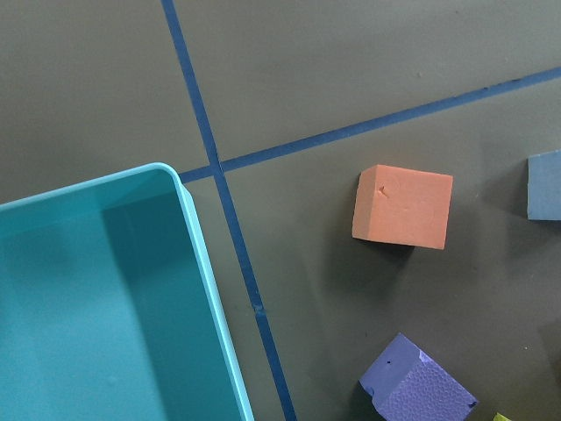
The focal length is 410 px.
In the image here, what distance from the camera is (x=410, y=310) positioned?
383 mm

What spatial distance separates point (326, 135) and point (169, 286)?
0.198 metres

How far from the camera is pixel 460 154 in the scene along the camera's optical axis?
0.387 metres

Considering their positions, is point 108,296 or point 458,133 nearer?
point 108,296

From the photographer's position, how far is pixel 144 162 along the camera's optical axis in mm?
366

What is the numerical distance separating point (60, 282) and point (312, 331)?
0.230 m

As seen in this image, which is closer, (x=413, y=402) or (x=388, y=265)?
(x=413, y=402)

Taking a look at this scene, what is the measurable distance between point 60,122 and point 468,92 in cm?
37.6

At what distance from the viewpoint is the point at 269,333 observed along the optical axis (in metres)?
0.374

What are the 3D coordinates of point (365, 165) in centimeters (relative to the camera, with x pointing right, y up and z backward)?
(7.8, 4.4, -38.0)

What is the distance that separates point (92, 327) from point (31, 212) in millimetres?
123

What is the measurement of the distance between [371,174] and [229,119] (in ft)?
0.450

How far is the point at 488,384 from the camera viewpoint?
389mm

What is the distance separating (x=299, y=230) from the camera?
376mm

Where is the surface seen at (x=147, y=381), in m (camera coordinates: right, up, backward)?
(-0.119, -0.151, -0.365)

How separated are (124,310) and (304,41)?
29.4 centimetres

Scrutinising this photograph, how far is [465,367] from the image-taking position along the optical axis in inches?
15.24

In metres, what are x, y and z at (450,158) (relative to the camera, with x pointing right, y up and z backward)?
(0.160, 0.052, -0.386)

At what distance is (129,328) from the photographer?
14.33 inches

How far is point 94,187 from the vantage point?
27.2cm

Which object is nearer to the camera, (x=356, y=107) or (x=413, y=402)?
(x=413, y=402)
